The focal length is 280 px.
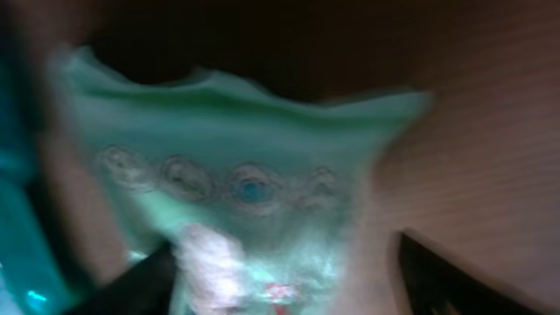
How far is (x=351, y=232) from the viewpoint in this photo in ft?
0.369

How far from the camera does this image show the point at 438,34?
79 millimetres

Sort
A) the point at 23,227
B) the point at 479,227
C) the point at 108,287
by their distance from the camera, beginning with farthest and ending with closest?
the point at 479,227 > the point at 23,227 > the point at 108,287

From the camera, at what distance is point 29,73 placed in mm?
77

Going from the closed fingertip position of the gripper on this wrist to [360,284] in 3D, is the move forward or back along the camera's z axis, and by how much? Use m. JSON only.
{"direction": "forward", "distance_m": 0.035}

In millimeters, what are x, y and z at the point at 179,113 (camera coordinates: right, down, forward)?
(-26, -11, 75)

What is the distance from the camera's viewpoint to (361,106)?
3.42 inches

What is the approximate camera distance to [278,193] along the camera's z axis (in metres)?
0.084

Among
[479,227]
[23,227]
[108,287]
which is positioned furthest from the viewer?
[479,227]

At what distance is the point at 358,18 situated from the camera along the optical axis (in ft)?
0.249

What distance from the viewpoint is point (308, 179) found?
8.5 centimetres

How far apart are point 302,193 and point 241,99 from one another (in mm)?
33

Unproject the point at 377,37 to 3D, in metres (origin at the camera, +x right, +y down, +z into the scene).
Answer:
(0.028, -0.033, 0.079)

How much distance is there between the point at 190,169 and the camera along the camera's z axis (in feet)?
0.259

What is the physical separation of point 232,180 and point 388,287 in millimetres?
99

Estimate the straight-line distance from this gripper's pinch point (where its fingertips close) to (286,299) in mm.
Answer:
19

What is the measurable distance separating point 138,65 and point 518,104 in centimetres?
11.8

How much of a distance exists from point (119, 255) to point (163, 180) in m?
0.056

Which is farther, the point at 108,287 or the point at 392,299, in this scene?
the point at 392,299

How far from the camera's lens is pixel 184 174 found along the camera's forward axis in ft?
0.260

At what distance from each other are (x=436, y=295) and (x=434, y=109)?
0.179 ft

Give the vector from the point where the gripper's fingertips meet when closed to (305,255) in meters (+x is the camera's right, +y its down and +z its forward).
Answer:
(0.010, -0.002, 0.001)

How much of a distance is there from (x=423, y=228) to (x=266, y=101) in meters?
0.086

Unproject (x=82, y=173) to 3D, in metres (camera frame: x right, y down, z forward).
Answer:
(-0.065, 0.006, 0.094)

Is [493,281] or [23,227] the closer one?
[23,227]

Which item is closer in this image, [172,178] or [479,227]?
[172,178]

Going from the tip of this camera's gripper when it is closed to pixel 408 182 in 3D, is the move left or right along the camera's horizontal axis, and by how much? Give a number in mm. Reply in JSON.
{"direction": "right", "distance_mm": 48}
